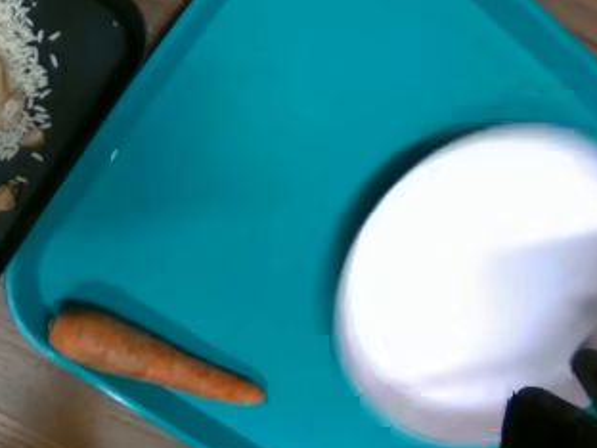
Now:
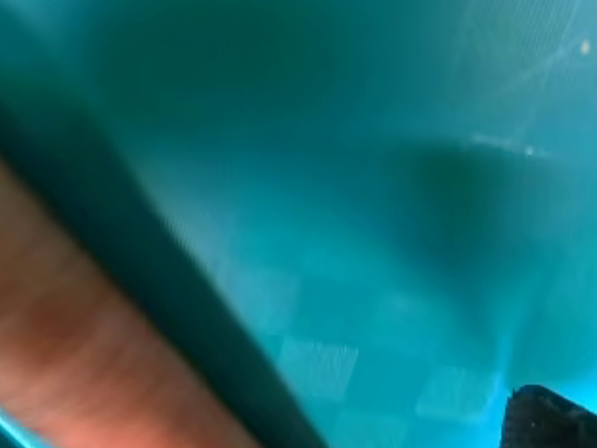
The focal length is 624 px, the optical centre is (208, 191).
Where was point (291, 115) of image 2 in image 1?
[202, 253]
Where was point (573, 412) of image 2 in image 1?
on the gripper
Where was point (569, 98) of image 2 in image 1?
[266, 227]
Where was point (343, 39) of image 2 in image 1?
[207, 231]
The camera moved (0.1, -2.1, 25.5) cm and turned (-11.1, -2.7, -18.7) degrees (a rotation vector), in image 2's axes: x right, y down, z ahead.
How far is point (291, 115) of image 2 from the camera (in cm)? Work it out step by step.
Same point in image 1: (202, 253)
Lens distortion: small
With the camera's turn undone = (202, 253) rotated by (11.1, 2.7, 18.7) degrees = (231, 133)
Shift in x = 231 - 291 = -60 px
Pixels from centre = 231 - 208 = 23 px
Depth = (focal length * move right - pixels from centre * move ahead) / shift = (624 * 0.1 - 23 * 25.5) / (-60) = (62.4 - 586.5) / (-60) = -524.1 / (-60) = 8.7 cm
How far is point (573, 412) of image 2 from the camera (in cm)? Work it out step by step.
Same point in image 1: it moves with the camera, so can't triangulate
Estimated depth: about 8.1 cm
